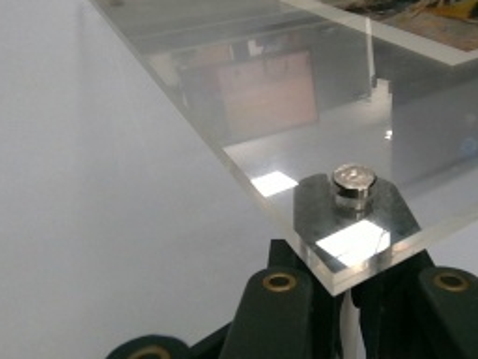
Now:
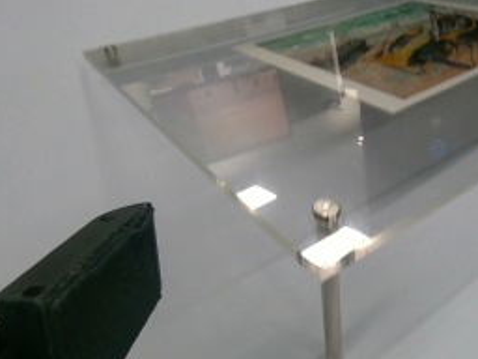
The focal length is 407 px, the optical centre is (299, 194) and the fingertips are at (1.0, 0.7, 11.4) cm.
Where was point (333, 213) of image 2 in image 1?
[363, 185]
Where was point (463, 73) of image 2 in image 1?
out of view
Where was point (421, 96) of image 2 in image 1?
out of view
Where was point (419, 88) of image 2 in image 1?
out of view
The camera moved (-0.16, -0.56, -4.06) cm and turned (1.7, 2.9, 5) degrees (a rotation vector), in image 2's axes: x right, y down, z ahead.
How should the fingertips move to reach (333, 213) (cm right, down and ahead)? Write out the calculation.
In image 1: (363, 185)
Lens distortion: small
Corrected for the turn = (363, 185) rotated by (-1.7, -2.9, -5) degrees = (342, 192)
Parallax in y = 192 - 213 = -21 px
Pixels from centre = 192 - 194 = -2 px
Depth = (focal length × move down - pixels from centre × move ahead) / parallax = (407 × (-0.56) - (-2) × (-4.06)) / (-21) = (-227.92 - 8.12) / (-21) = -236.04 / (-21) = 11.2 cm
Right of the camera = (x - centre x) × depth / focal length = (333 - 299) × 11.2 / 407 = 0.9 cm
Down from the camera = (y - centre y) × depth / focal length = (213 - 194) × 11.2 / 407 = 0.5 cm
Offset = (right, down, depth) - fingertips = (0.9, 0.5, 11.2) - (1.0, 0.7, 11.4) = (-0.1, -0.2, -0.2) cm
Between the fingers? yes
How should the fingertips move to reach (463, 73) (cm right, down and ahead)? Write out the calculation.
In image 1: out of view, so can't triangulate
Depth ≈ 19.7 cm
Right of the camera = (x - centre x) × depth / focal length = (463 - 299) × 19.7 / 407 = 7.9 cm
Down from the camera = (y - centre y) × depth / focal length = (73 - 194) × 19.7 / 407 = -5.9 cm
Offset = (right, down, depth) - fingertips = (7.9, -5.9, 19.7) - (1.0, 0.7, 11.4) = (6.9, -6.6, 8.3) cm
Between the fingers? no
